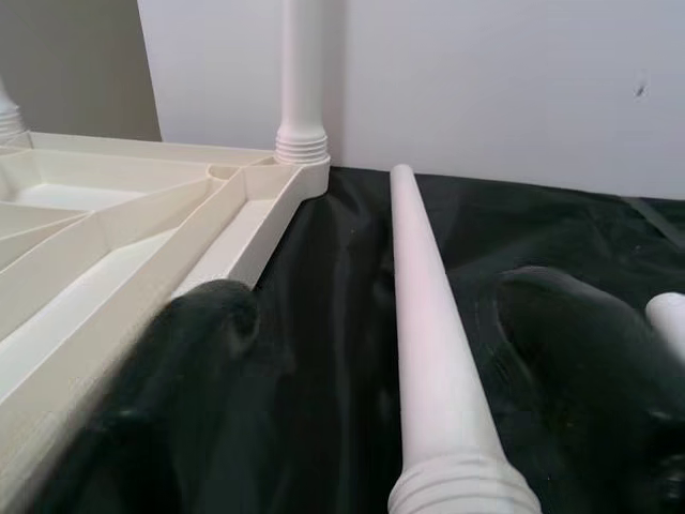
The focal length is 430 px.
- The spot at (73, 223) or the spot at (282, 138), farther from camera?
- the spot at (282, 138)
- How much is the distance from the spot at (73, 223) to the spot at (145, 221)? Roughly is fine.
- 5 centimeters
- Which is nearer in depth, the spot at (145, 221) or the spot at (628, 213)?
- the spot at (145, 221)
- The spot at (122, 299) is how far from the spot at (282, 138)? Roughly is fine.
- 23 centimeters
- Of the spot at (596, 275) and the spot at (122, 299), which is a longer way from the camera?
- the spot at (596, 275)
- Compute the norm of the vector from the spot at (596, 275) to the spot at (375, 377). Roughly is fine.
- 19 centimeters
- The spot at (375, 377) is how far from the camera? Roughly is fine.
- 21 centimeters
